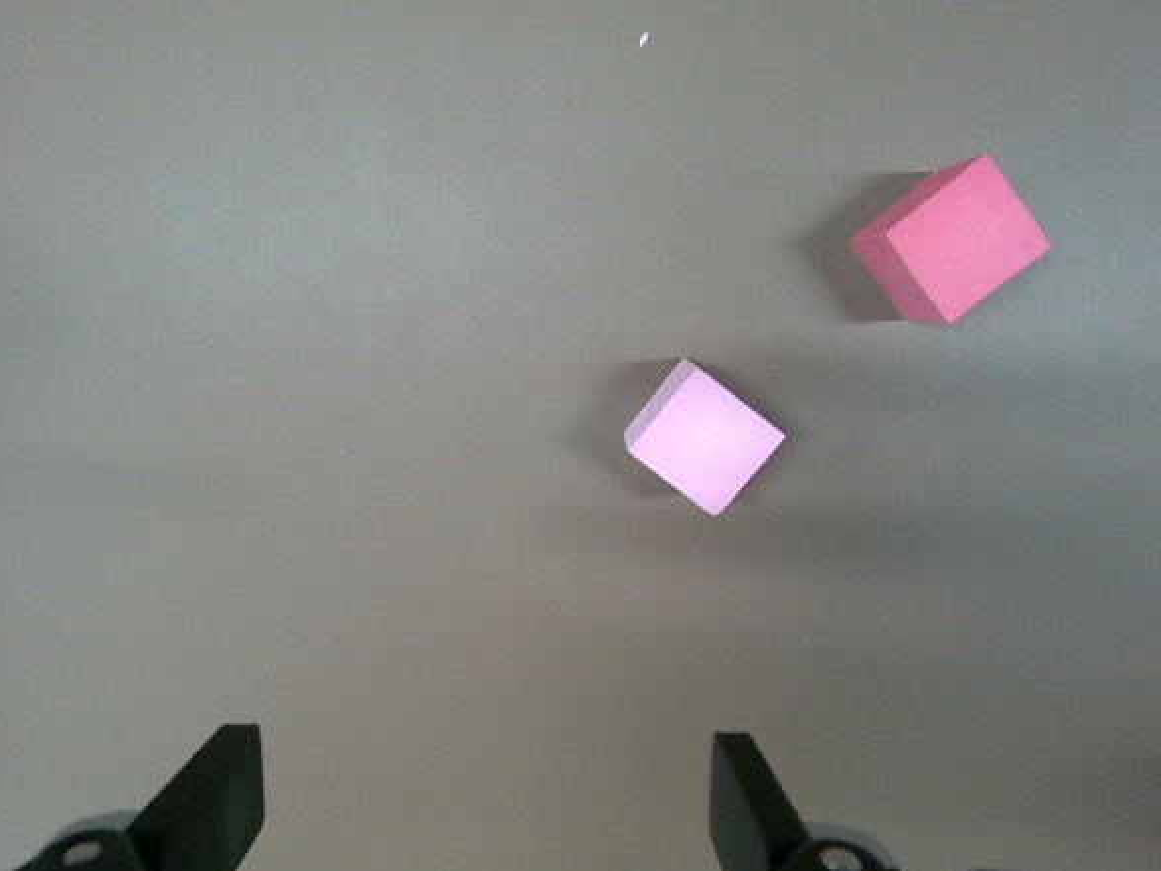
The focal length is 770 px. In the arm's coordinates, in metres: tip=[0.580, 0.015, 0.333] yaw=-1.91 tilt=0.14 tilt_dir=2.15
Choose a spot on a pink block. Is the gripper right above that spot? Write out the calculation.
Pink block: pixel (960, 236)
Spot straight below the gripper: (563, 474)
Offset right in the image ~ 0.208 m
Offset up in the image ~ 0.135 m
Image right, in the arm's axes = (cos(yaw), sin(yaw)) = (cos(-1.91), sin(-1.91)) = (-0.333, -0.943)
Image up, in the arm's axes = (-sin(yaw), cos(yaw)) = (0.943, -0.333)
Move = offset right * image right + offset up * image up = 0.208 * (-0.333, -0.943) + 0.135 * (0.943, -0.333) = (0.058, -0.241) m
Goal = tip + move = (0.580, 0.015) + (0.058, -0.241) = (0.638, -0.226) m
Length of the move = sqrt(0.058**2 + (-0.241)**2) = 0.248 m
Lined up (within 0.02 m)? 0.248 >= 0.02, so no
